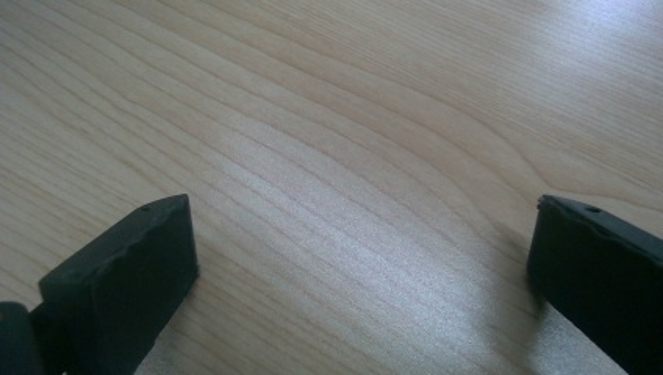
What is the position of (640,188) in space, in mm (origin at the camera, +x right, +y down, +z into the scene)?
(99, 0, 108)

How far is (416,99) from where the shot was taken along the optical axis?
0.406 ft

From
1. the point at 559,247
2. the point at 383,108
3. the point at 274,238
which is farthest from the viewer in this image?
the point at 383,108

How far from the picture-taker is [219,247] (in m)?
0.099

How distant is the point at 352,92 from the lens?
0.409 feet

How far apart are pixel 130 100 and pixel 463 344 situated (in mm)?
134

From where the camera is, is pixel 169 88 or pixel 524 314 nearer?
pixel 524 314

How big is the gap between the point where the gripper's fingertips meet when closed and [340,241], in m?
0.017

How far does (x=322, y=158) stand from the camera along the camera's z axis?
11.2cm

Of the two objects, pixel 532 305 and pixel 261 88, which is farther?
pixel 261 88

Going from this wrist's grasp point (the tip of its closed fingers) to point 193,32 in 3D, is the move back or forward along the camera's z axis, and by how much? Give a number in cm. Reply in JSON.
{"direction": "forward", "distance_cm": 2.7}

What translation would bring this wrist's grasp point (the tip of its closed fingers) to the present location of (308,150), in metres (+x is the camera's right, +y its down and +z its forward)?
(-0.016, -0.019, 0.001)

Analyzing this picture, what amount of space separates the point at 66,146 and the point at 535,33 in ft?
0.599

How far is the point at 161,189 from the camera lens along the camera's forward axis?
0.353ft

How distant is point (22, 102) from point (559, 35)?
0.684 feet

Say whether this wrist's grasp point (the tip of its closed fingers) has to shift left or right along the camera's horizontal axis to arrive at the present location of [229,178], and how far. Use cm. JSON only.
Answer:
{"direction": "left", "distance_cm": 4.1}

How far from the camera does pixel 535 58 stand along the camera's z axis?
0.133 metres

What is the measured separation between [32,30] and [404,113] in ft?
0.508

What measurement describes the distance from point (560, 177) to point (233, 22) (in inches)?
5.36

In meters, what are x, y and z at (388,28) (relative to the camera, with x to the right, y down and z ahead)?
(0.024, -0.065, 0.140)

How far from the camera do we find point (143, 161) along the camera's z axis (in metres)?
0.112

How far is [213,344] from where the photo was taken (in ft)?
0.290

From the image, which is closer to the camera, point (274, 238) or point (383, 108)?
point (274, 238)

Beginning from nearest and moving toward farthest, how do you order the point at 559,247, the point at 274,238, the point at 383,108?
the point at 559,247 < the point at 274,238 < the point at 383,108

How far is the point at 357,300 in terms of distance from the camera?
0.093 metres

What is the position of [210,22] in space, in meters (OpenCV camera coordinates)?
(-0.050, -0.069, 0.141)

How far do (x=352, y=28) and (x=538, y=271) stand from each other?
11.1 cm
